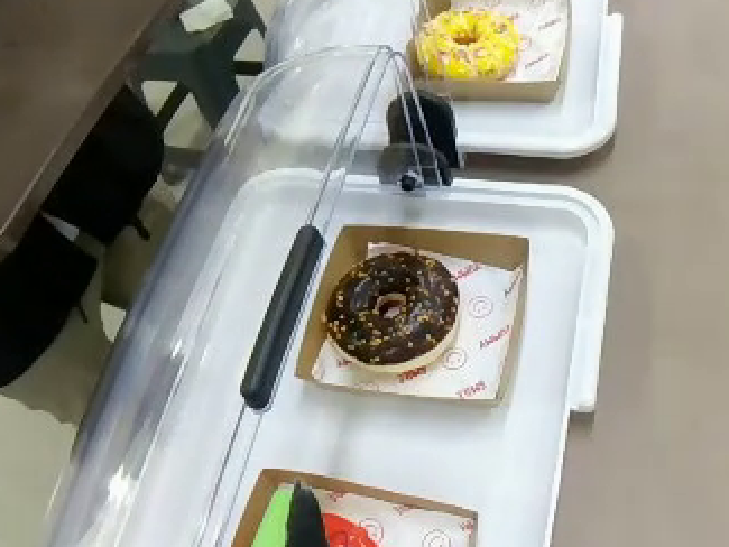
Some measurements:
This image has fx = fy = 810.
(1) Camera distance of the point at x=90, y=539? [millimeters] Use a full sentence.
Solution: The distance between the lens and the point at x=90, y=539 is 409 millimeters.
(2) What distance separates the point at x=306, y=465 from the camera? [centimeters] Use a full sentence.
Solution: In camera coordinates, the point at x=306, y=465 has a depth of 52.7 centimeters.
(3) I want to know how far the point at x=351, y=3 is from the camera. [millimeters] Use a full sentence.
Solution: The distance from the camera to the point at x=351, y=3 is 560 millimeters.
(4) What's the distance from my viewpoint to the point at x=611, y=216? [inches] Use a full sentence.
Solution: From the viewpoint of this photo, the point at x=611, y=216 is 23.7 inches away.
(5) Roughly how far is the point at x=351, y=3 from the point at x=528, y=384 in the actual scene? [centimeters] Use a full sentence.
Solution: The distance separating the point at x=351, y=3 and the point at x=528, y=384 is roughly 29.4 centimeters.
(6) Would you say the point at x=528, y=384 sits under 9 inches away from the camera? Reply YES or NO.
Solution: NO.
